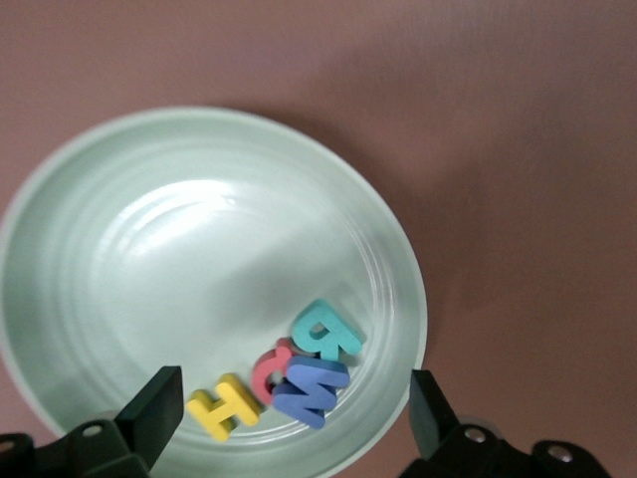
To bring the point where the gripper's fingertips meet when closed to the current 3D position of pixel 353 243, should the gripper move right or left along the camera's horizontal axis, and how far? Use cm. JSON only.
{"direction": "right", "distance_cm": 2.6}

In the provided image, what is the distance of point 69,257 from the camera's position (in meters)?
0.190

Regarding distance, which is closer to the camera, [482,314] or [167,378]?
[167,378]

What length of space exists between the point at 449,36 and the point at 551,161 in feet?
0.254

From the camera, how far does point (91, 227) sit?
0.613 feet

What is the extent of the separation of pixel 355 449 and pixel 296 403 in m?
0.038

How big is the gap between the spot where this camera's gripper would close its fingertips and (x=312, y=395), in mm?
40

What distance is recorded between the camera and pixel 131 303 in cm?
19.9

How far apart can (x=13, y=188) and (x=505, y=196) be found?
9.53 inches

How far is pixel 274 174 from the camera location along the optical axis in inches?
7.08

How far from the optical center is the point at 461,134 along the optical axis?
18.2 cm

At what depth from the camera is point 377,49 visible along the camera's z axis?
0.172 meters

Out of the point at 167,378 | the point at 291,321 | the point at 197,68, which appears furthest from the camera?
the point at 291,321

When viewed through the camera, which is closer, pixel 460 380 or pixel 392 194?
pixel 392 194

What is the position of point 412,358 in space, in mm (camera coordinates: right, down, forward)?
(43, 55, 184)

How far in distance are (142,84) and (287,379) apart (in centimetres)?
16.3

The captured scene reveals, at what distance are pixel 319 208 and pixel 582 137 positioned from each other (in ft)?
0.427

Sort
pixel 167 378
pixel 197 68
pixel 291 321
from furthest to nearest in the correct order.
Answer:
pixel 291 321, pixel 197 68, pixel 167 378

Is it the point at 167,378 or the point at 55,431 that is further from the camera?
the point at 55,431

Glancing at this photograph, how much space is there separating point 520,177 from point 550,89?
0.042 meters

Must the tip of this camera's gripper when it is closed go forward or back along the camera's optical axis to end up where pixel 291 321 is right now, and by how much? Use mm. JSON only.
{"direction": "forward", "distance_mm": 37}

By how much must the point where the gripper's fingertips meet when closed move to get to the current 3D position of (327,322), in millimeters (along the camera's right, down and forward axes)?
(13, -22, 31)

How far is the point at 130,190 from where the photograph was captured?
183 mm

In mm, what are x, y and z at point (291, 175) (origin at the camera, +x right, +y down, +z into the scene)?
(-14, -31, 179)

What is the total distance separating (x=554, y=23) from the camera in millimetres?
170

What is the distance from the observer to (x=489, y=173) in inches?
7.35

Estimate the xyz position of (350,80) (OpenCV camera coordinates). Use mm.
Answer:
(13, -74, 176)
